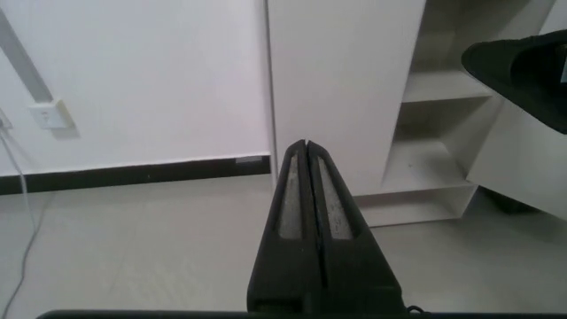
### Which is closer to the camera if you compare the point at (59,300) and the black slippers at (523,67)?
The point at (59,300) and the black slippers at (523,67) differ in depth, and the closer of them is the black slippers at (523,67).

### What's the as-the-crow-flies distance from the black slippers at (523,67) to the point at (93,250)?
The black slippers at (523,67) and the point at (93,250) are 29 inches apart.

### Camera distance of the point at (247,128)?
Along the camera's viewing axis, the point at (247,128) is 26 inches out.

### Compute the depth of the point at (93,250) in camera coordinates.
In this image, the depth of the point at (93,250) is roughly 23 inches.

